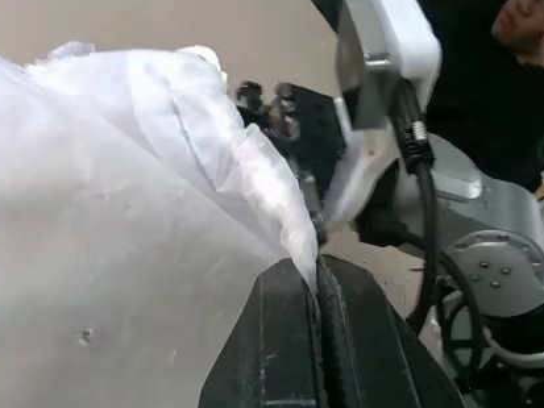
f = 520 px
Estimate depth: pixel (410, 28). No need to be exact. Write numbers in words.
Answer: seventeen centimetres
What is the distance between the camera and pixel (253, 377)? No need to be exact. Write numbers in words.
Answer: six centimetres
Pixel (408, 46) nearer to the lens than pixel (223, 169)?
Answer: no
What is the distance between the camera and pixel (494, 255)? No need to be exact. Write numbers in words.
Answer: twenty-eight centimetres
